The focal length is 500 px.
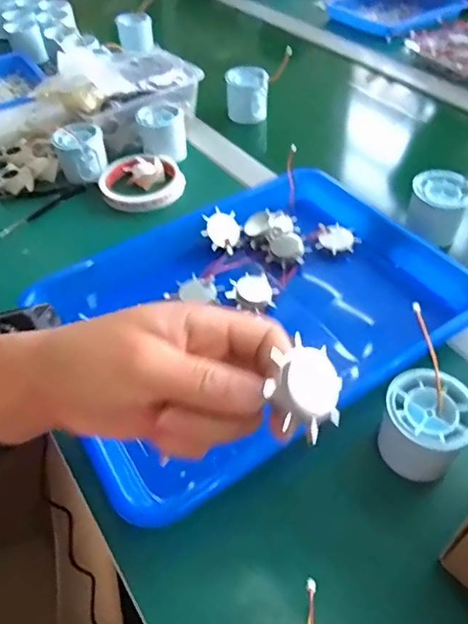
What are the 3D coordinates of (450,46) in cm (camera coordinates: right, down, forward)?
(32.1, -39.4, 75.1)

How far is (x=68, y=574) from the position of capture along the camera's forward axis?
584mm

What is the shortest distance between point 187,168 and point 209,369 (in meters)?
0.51

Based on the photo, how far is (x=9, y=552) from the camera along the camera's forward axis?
95.7cm

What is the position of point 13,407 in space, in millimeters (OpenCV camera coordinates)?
(-115, 50, 263)

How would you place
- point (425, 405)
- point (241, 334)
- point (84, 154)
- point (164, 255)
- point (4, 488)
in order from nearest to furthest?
point (241, 334) < point (425, 405) < point (164, 255) < point (84, 154) < point (4, 488)

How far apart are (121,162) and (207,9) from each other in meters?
0.80

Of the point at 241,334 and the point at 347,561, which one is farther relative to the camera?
the point at 347,561

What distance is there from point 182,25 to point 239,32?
14.0cm

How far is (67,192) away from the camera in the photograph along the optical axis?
0.57 m

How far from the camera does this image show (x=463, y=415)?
31.7 cm

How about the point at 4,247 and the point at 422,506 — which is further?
the point at 4,247

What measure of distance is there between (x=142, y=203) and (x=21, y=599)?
2.746ft

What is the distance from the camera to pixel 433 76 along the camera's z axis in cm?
75.1

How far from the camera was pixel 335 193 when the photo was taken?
519 mm

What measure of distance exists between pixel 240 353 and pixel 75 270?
25.3 centimetres

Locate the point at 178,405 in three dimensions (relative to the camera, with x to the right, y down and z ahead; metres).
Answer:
(-0.026, 0.043, 0.235)

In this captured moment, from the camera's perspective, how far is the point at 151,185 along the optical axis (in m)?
0.57

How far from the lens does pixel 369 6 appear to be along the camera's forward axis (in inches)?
36.94

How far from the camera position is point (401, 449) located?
0.35 m

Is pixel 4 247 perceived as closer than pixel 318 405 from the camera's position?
No

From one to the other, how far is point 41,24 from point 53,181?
0.39 meters

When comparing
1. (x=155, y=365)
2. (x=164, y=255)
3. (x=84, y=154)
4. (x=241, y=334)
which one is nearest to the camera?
(x=155, y=365)
